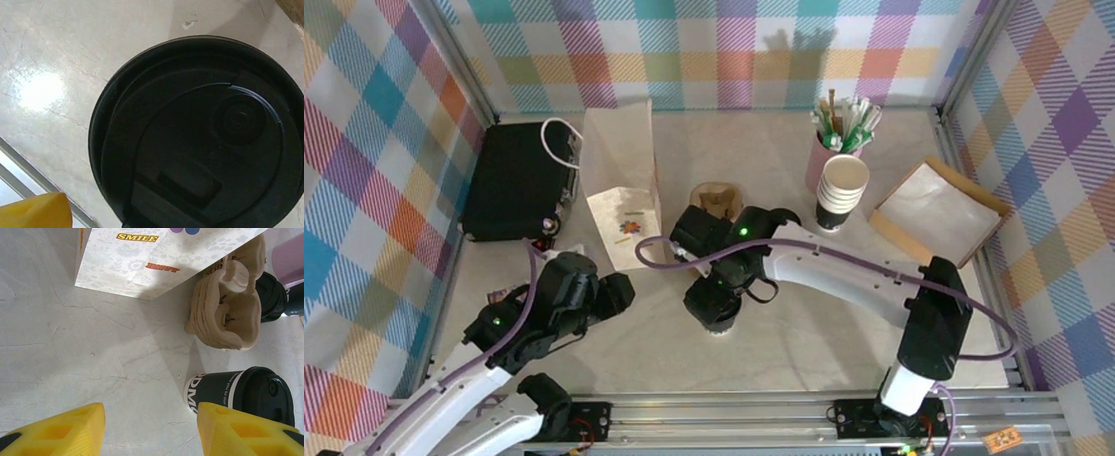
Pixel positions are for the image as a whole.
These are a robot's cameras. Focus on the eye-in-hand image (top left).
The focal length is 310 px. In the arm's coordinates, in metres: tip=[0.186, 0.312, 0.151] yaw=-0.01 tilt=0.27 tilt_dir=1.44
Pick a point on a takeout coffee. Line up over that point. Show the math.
Takeout coffee: at (203, 146)
Going straight down, the gripper lands at: (202, 180)
Error right in the picture ≈ 0.001 m
Error up in the picture ≈ 0.013 m
Picture right, in the arm's axes = (cos(yaw), sin(yaw)) = (cos(-0.01), sin(-0.01)) = (1.000, -0.010)
Picture up, in the arm's axes = (-sin(yaw), cos(yaw)) = (0.010, 1.000)
Move = error right * picture right + error up * picture up = 0.001 * (1.000, -0.010) + 0.013 * (0.010, 1.000) = (0.001, 0.013) m
New position = tip + move = (0.186, 0.312) + (0.001, 0.013) = (0.187, 0.325) m
Distance to move = sqrt(0.001^2 + 0.013^2) = 0.013 m
Lined up before moving (within 0.02 m)? 0.013 < 0.02, so yes
